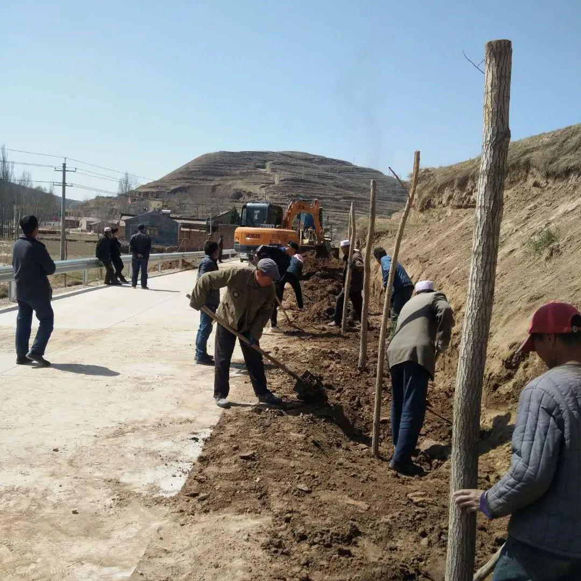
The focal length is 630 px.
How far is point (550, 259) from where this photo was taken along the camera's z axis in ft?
30.0

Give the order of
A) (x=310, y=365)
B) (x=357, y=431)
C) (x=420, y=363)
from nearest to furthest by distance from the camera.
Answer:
(x=420, y=363) → (x=357, y=431) → (x=310, y=365)

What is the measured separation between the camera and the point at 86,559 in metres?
3.84

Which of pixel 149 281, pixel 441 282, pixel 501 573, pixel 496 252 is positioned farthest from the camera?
pixel 149 281

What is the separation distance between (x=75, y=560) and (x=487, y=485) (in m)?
3.34

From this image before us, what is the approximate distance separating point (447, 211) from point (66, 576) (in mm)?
18518

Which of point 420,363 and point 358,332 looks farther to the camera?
point 358,332

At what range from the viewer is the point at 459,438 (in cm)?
341

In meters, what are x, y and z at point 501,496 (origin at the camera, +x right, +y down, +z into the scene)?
(0.88, 0.86, 2.61)

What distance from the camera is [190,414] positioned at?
22.3 ft

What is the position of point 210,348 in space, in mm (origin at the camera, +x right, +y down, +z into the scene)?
(-1347, 969, 10477)

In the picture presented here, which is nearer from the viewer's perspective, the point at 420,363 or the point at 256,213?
the point at 420,363

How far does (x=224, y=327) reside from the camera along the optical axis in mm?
7211

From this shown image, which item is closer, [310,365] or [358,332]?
[310,365]

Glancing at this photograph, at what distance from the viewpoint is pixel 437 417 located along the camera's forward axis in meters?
7.23

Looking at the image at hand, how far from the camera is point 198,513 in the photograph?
14.9ft

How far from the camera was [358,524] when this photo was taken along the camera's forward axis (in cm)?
433

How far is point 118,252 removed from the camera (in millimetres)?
19078

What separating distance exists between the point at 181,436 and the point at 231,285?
1.82m

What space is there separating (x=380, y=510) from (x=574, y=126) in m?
14.7

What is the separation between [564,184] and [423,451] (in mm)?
10066

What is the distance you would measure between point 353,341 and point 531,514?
925 centimetres

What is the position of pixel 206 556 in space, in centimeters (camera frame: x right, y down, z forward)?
(-52, 165, 388)
